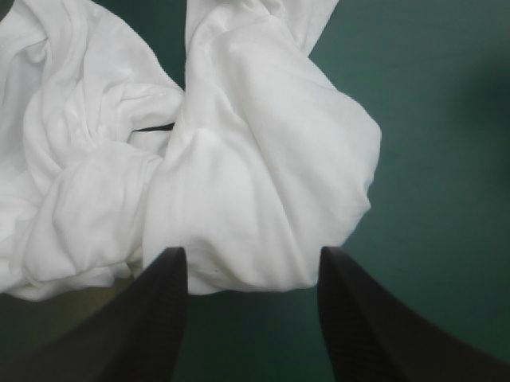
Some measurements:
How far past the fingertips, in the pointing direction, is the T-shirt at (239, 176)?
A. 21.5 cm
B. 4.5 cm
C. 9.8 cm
C.
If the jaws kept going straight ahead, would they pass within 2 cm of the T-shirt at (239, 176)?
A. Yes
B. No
A.
